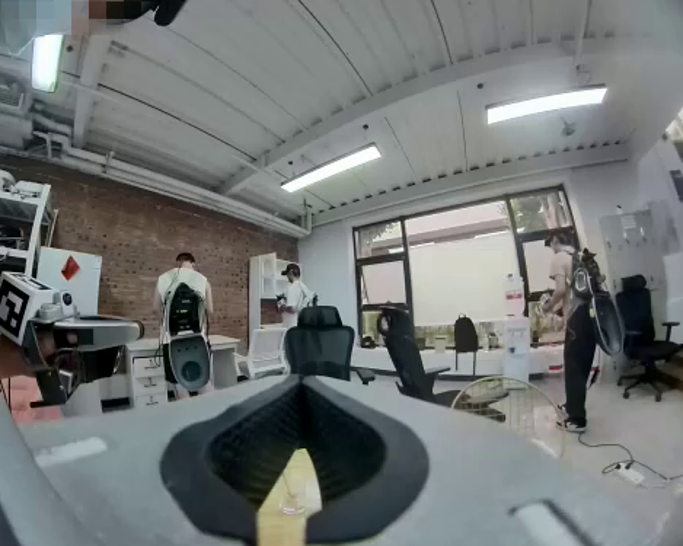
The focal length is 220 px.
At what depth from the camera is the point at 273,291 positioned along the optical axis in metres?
3.741

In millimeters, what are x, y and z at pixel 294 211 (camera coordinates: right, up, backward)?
(-912, 1239, -4256)

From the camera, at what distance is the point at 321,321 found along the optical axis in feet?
5.895

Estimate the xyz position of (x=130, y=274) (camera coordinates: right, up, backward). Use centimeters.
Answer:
(-264.3, -2.9, -200.0)

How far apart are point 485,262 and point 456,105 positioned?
7.633 ft

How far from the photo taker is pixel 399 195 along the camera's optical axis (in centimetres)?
366.0

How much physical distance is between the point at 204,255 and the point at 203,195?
0.941 m

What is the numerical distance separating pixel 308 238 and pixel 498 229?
11.564ft

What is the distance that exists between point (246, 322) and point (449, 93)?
4.213 metres

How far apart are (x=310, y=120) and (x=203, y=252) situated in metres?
2.432

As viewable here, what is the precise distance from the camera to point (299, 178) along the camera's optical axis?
7.958 ft

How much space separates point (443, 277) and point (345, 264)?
173.3cm

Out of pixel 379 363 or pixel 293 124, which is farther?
pixel 379 363

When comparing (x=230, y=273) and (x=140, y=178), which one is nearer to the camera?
(x=140, y=178)

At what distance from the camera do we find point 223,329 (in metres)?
3.164

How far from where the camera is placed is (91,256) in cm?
122.9

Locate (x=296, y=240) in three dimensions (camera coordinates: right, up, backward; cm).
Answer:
(-99.1, 71.9, -478.7)

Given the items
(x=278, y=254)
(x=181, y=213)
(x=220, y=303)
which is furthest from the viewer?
(x=278, y=254)

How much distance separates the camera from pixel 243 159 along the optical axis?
2401 millimetres

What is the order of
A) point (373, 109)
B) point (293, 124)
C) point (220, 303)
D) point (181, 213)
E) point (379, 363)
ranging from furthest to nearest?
point (379, 363)
point (220, 303)
point (181, 213)
point (293, 124)
point (373, 109)

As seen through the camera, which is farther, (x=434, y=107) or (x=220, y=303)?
(x=220, y=303)

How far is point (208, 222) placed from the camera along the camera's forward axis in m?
3.037

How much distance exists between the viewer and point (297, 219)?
4.548 metres
